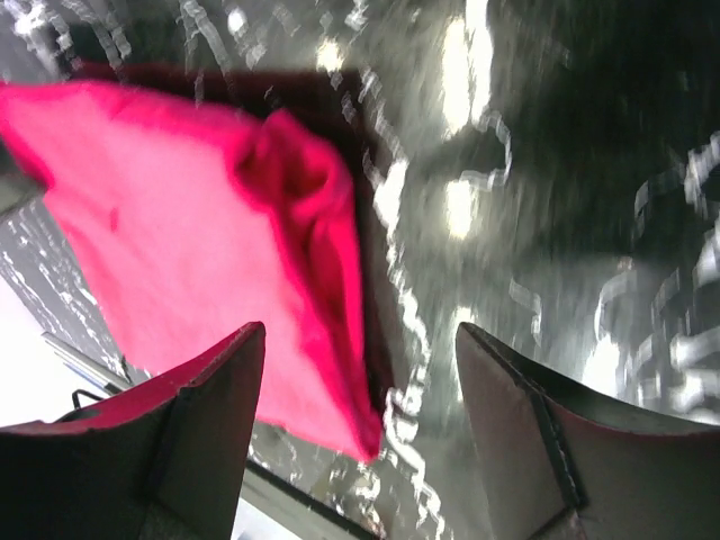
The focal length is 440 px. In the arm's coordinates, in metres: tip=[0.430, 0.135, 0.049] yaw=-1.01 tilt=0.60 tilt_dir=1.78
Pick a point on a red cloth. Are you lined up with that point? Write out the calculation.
Red cloth: pixel (206, 216)
Going straight down, the gripper lands at: (421, 262)
Offset right in the picture ≈ -0.084 m
Offset up in the picture ≈ 0.014 m
Picture right, in the arm's axes = (cos(yaw), sin(yaw)) = (cos(-1.01), sin(-1.01)) = (0.532, -0.847)
Picture up, in the arm's axes = (-sin(yaw), cos(yaw)) = (0.847, 0.532)
Move = offset right * picture right + offset up * picture up = -0.084 * (0.532, -0.847) + 0.014 * (0.847, 0.532) = (-0.033, 0.079) m
Target = tip + move = (0.430, 0.135) + (-0.033, 0.079) = (0.397, 0.214) m
Distance to move = sqrt((-0.033)^2 + 0.079^2) = 0.086 m
Lined up (within 0.02 m)? 0.086 >= 0.02, so no
